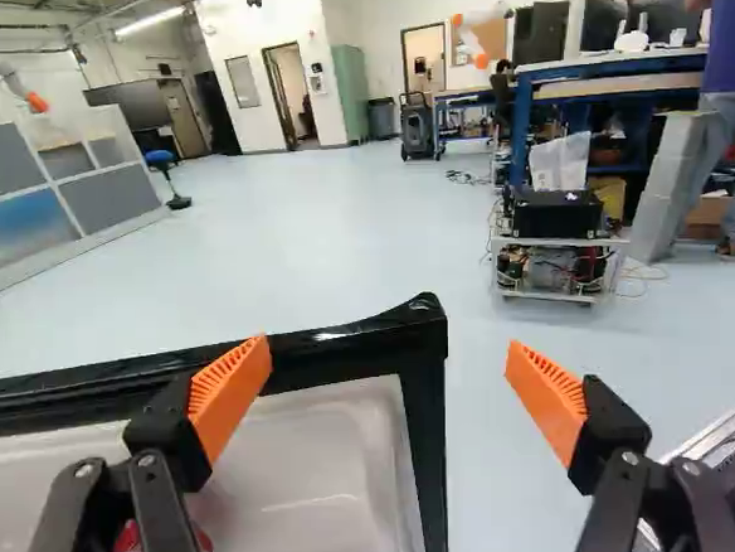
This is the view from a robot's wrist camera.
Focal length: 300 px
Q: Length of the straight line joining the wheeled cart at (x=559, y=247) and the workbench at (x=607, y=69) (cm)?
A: 129.6 centimetres
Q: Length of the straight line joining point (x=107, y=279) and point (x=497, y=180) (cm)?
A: 356.2 centimetres
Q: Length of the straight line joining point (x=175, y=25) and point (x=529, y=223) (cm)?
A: 926.8 centimetres
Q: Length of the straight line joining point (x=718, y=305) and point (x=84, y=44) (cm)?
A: 981.8 centimetres
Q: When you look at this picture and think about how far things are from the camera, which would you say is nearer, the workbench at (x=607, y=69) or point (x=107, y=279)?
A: the workbench at (x=607, y=69)
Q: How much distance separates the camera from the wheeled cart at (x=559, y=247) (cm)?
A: 125.3 centimetres
